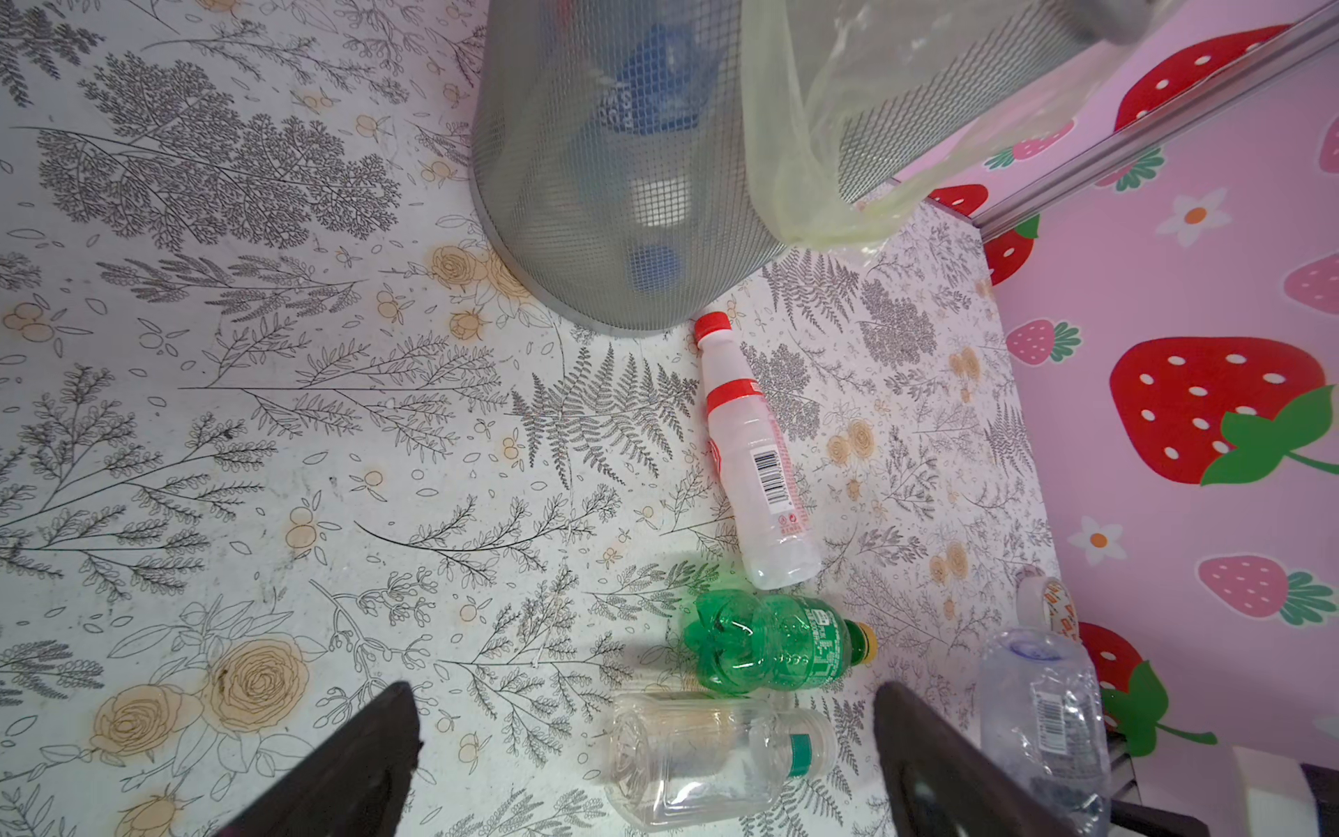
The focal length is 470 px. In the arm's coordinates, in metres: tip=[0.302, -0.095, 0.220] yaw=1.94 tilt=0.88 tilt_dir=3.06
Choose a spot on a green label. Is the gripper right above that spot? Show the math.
Green label: at (800, 755)
Spot straight below the gripper: (475, 637)
Gap right in the image ≈ 0.211 m
Gap up in the image ≈ -0.075 m
Image right, in the arm's axes = (cos(yaw), sin(yaw)) = (cos(1.94), sin(1.94)) = (-0.361, 0.933)
Image up, in the arm's axes = (-sin(yaw), cos(yaw)) = (-0.933, -0.361)
Move = gap right · image right + gap up · image up = 0.211 · (-0.361, 0.933) + (-0.075) · (-0.933, -0.361) = (-0.006, 0.224) m
Goal = tip + move = (0.302, -0.095) + (-0.006, 0.224) = (0.296, 0.129) m
Length of the move = √((-0.006)² + 0.224²) = 0.224 m
Lined up (within 0.02 m)? 0.224 ≥ 0.02, so no
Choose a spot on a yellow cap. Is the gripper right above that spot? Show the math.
Yellow cap: at (871, 644)
Spot straight below the gripper: (475, 637)
Gap right in the image ≈ 0.298 m
Gap up in the image ≈ -0.014 m
Image right, in the arm's axes = (cos(yaw), sin(yaw)) = (cos(1.94), sin(1.94)) = (-0.361, 0.933)
Image up, in the arm's axes = (-sin(yaw), cos(yaw)) = (-0.933, -0.361)
Move = gap right · image right + gap up · image up = 0.298 · (-0.361, 0.933) + (-0.014) · (-0.933, -0.361) = (-0.095, 0.283) m
Goal = tip + move = (0.302, -0.095) + (-0.095, 0.283) = (0.207, 0.188) m
Length of the move = √((-0.095)² + 0.283²) = 0.299 m
Lined up (within 0.02 m)? 0.299 ≥ 0.02, so no
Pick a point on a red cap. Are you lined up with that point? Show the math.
Red cap: at (713, 324)
Spot straight below the gripper: (475, 637)
Gap right in the image ≈ 0.157 m
Gap up in the image ≈ 0.218 m
Image right, in the arm's axes = (cos(yaw), sin(yaw)) = (cos(1.94), sin(1.94)) = (-0.361, 0.933)
Image up, in the arm's axes = (-sin(yaw), cos(yaw)) = (-0.933, -0.361)
Move = gap right · image right + gap up · image up = 0.157 · (-0.361, 0.933) + 0.218 · (-0.933, -0.361) = (-0.260, 0.068) m
Goal = tip + move = (0.302, -0.095) + (-0.260, 0.068) = (0.042, -0.027) m
Length of the move = √((-0.260)² + 0.068²) = 0.269 m
Lined up (within 0.02 m)? 0.269 ≥ 0.02, so no
